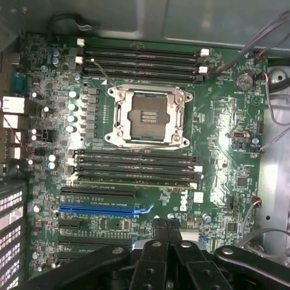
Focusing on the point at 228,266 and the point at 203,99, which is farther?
the point at 203,99

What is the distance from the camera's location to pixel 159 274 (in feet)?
0.255

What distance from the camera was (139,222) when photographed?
0.295 metres

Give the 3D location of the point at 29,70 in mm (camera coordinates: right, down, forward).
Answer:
(-140, -89, 290)

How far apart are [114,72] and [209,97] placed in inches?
4.76

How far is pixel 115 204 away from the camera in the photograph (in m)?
0.294

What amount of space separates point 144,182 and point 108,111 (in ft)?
0.318

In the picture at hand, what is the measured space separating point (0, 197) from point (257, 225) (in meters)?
0.302

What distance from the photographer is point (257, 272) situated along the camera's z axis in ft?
0.269

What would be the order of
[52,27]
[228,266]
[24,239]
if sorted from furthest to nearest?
1. [24,239]
2. [52,27]
3. [228,266]

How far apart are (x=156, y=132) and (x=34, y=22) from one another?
0.183 metres

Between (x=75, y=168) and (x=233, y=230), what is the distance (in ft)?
0.688

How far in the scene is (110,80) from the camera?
0.289 meters

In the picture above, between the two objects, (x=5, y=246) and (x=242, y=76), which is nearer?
(x=5, y=246)

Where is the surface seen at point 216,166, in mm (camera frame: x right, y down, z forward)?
(90, 27, 294)

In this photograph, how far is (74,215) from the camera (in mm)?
294

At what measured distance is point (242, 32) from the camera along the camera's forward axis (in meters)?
0.256

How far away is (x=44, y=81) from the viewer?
0.952ft

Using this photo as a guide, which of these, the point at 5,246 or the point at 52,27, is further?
the point at 52,27

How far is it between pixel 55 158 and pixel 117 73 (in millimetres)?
126

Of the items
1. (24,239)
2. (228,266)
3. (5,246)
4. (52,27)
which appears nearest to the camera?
(228,266)

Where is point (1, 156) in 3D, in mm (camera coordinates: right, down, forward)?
(-160, 12, 266)

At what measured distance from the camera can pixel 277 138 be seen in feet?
0.942
